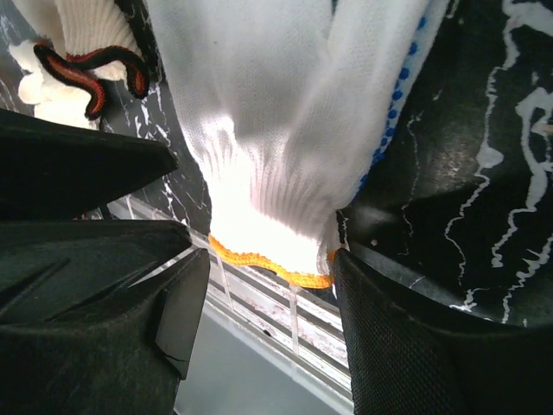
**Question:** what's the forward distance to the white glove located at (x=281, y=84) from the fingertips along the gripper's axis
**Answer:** The along-axis distance from the fingertips to the white glove located at (x=281, y=84) works out to 37 mm.

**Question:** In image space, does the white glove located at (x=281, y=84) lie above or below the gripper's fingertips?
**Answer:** The white glove located at (x=281, y=84) appears above the gripper's fingertips in the photo.

